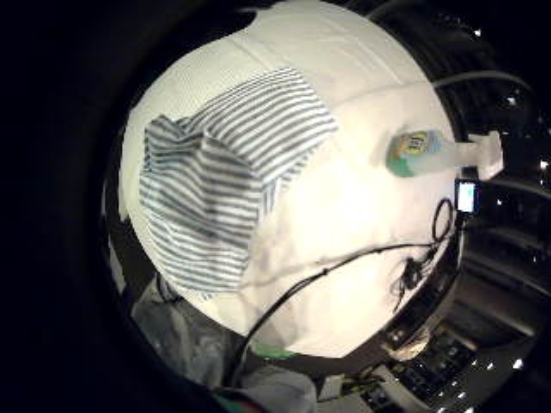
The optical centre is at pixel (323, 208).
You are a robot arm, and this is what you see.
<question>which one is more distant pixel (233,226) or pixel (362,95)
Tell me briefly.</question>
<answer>I think pixel (362,95).</answer>
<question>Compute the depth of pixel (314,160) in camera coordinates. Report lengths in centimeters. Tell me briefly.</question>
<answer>19.1 cm.</answer>
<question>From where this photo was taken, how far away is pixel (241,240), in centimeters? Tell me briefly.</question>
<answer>Maybe 15.5 cm.</answer>
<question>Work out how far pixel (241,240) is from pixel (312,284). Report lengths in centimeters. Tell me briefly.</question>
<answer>Around 14.5 cm, point to point.</answer>
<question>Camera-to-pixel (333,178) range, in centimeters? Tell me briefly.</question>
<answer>20.6 cm from the camera.</answer>
